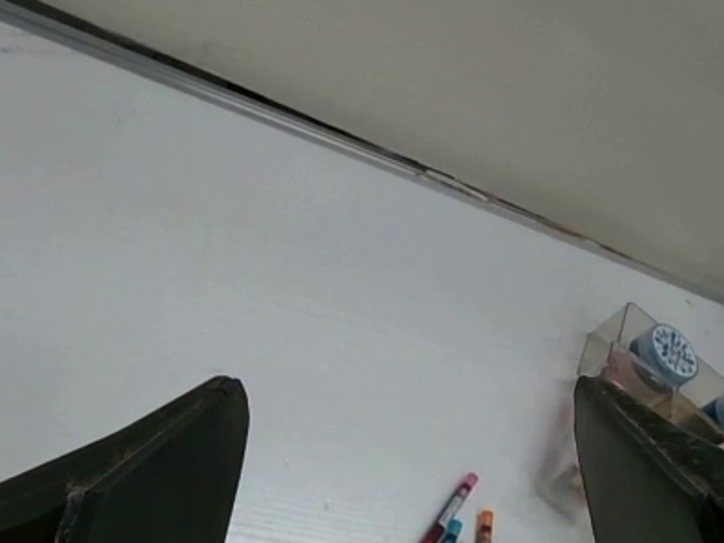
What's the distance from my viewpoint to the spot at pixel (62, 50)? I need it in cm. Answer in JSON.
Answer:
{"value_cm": 62.3}
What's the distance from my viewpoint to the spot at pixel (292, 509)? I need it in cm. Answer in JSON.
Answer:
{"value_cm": 47.5}
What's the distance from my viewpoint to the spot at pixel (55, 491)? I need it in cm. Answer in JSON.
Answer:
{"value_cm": 8.8}
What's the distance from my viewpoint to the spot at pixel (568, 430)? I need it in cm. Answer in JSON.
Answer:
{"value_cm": 63.9}
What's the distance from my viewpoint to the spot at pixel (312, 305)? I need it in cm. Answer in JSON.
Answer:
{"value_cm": 58.6}
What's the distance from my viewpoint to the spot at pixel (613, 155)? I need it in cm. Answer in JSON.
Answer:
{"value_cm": 77.2}
